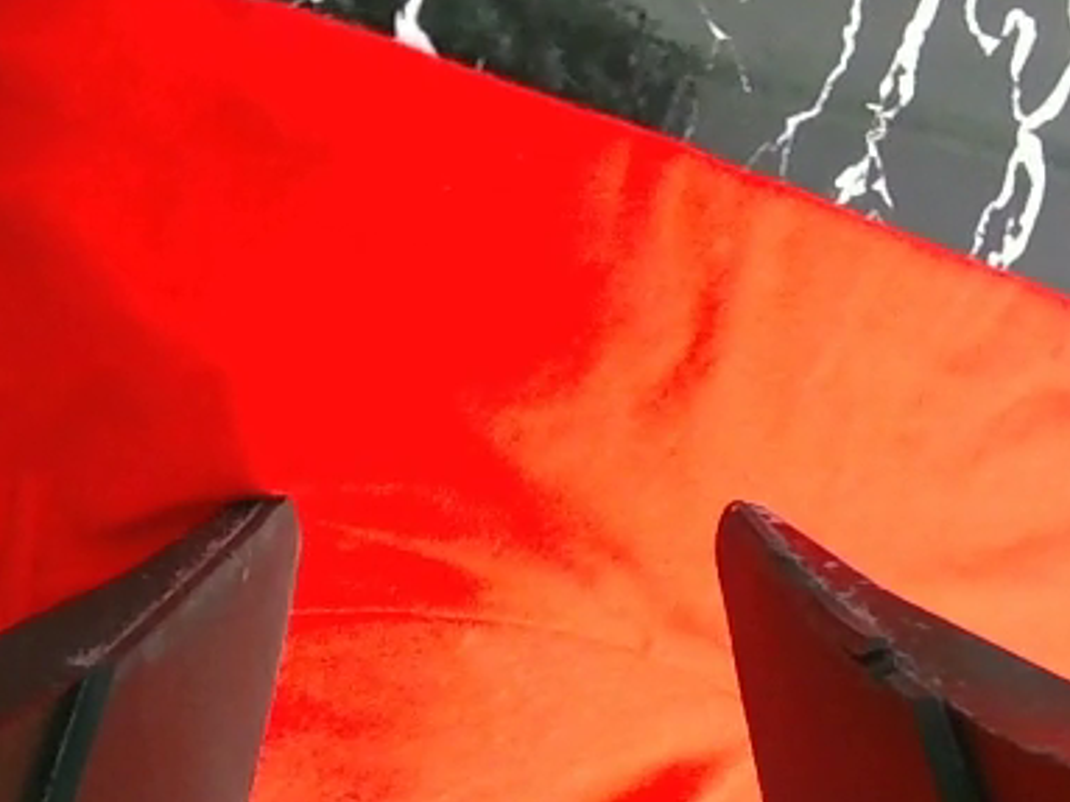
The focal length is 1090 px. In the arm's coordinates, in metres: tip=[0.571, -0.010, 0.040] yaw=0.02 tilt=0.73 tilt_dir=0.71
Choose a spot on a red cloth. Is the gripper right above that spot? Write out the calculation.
Red cloth: pixel (37, 247)
Going straight down, the gripper lands at: (445, 472)
Error right in the picture ≈ -0.050 m
Error up in the picture ≈ 0.043 m
Picture right, in the arm's axes = (cos(yaw), sin(yaw)) = (cos(0.02), sin(0.02)) = (1.000, 0.020)
Picture up, in the arm's axes = (-sin(yaw), cos(yaw)) = (-0.020, 1.000)
Move = error right * picture right + error up * picture up = -0.050 * (1.000, 0.020) + 0.043 * (-0.020, 1.000) = (-0.051, 0.042) m
Target = tip + move = (0.571, -0.010) + (-0.051, 0.042) = (0.520, 0.032) m
Length of the move = sqrt((-0.051)^2 + 0.042^2) = 0.066 m
Lined up (within 0.02 m)? 0.066 >= 0.02, so no
